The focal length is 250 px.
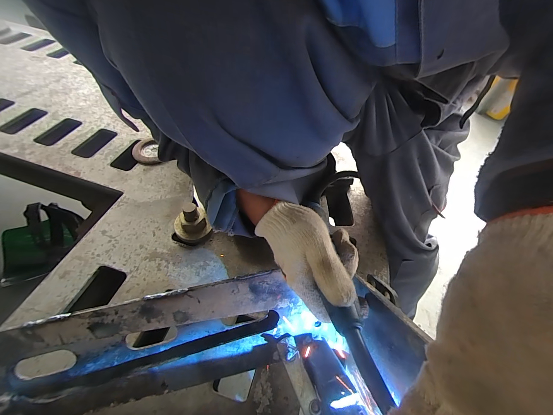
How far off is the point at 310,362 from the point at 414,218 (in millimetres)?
342

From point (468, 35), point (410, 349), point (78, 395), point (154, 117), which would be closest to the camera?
point (468, 35)

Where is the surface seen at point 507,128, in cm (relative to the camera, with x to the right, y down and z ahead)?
(16.8, -5.8, 18.1)

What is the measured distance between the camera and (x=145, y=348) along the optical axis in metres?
0.345

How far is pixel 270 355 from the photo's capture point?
0.358 m

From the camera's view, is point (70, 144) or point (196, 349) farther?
point (70, 144)

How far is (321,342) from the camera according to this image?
1.182 feet

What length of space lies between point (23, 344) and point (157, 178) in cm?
37.5

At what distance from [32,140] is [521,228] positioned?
0.913 metres

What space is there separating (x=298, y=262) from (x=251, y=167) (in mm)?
112

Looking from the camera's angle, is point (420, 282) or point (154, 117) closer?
point (154, 117)

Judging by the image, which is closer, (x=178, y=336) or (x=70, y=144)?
(x=178, y=336)

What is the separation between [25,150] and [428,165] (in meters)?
0.882

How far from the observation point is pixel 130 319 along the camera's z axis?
1.013ft

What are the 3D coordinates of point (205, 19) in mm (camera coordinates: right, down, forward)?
(-30, -78, 104)

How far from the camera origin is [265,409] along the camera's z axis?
1.155ft

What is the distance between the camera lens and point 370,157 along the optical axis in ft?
1.302

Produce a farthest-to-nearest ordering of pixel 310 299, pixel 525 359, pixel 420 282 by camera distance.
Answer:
pixel 420 282 → pixel 310 299 → pixel 525 359

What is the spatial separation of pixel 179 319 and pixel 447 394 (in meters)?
0.292

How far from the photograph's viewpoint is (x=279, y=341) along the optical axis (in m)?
0.355

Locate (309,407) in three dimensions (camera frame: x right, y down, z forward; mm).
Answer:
(40, 242, 300)

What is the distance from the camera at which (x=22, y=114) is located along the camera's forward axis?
0.700 m

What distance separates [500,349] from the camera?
0.367ft
